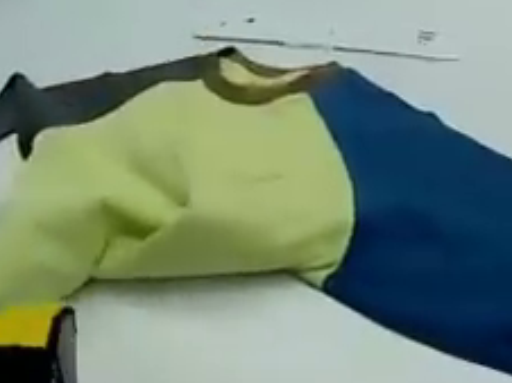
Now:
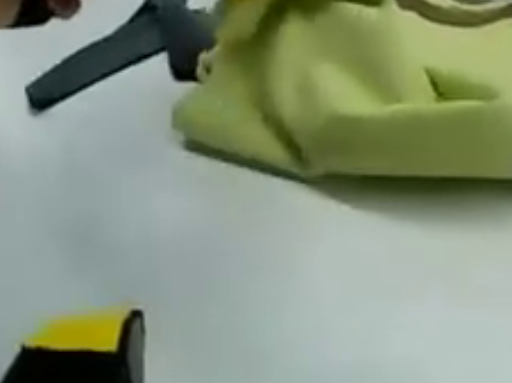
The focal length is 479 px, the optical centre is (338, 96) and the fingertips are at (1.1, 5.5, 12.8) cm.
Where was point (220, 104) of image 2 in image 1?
[23, 203]
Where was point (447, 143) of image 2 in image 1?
[187, 241]
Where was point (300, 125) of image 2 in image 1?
[66, 231]
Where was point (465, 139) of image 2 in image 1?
[203, 236]
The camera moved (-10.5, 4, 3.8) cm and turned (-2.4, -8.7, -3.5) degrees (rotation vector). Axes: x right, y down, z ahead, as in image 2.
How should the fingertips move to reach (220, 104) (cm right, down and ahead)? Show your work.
Match in image 1: (23, 203)
Lens distortion: too large to triangulate
Depth by eye ≈ 29.0 cm
Right of the camera ≈ -7.4 cm
Down from the camera ≈ 0.5 cm
From the fingertips = (right, down, depth) - fingertips = (-7.4, 0.5, 29.0) - (1.1, 5.5, 12.8) = (-8.5, -5.0, 16.2) cm
Would closing now pinch that exact spot? no
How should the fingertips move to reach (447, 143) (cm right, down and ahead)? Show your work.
Match in image 1: (187, 241)
Lens distortion: too large to triangulate
Depth by eye ≈ 21.1 cm
Right of the camera ≈ 4.9 cm
Down from the camera ≈ 2.2 cm
From the fingertips = (right, down, depth) - fingertips = (4.9, 2.2, 21.1) - (1.1, 5.5, 12.8) = (3.8, -3.3, 8.3) cm
Would closing now pinch that exact spot? no
